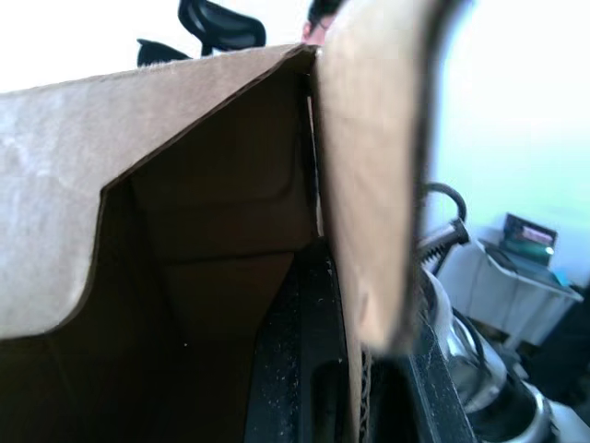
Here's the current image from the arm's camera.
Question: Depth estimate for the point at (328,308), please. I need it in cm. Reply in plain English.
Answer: The point at (328,308) appears at a camera distance of 6.6 cm.

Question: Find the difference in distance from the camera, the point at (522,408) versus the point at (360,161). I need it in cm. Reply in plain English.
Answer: From the camera, the point at (522,408) is more distant than the point at (360,161) by 21.2 cm.

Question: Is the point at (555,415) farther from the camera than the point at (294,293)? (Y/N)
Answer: Y

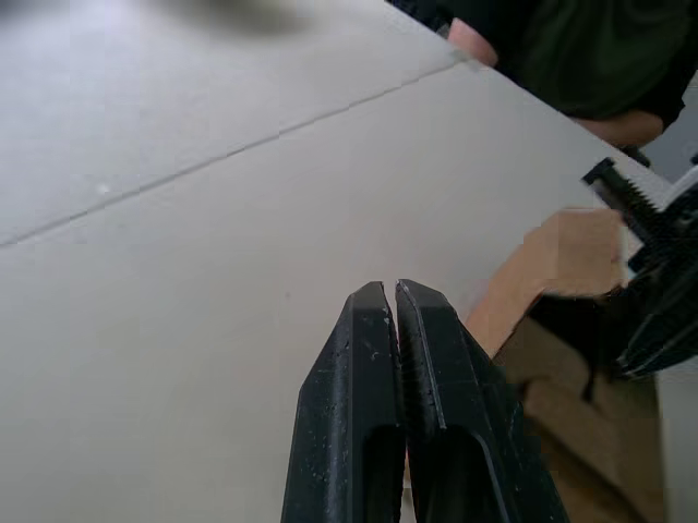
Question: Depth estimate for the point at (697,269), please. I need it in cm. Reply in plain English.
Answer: The point at (697,269) appears at a camera distance of 13.1 cm.

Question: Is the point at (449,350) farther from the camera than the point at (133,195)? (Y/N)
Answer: N

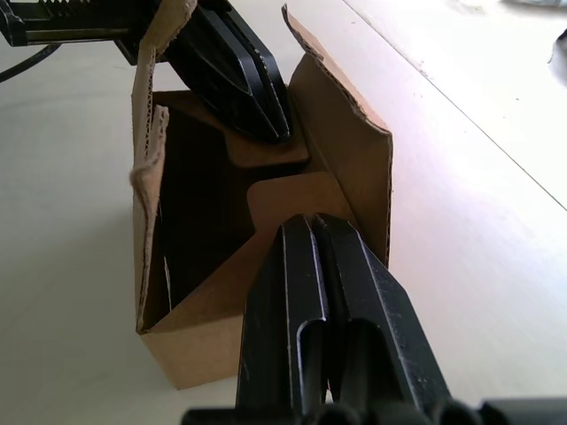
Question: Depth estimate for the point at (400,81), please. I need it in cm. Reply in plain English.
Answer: The point at (400,81) appears at a camera distance of 27.5 cm.

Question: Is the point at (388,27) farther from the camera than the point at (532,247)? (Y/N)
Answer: Y

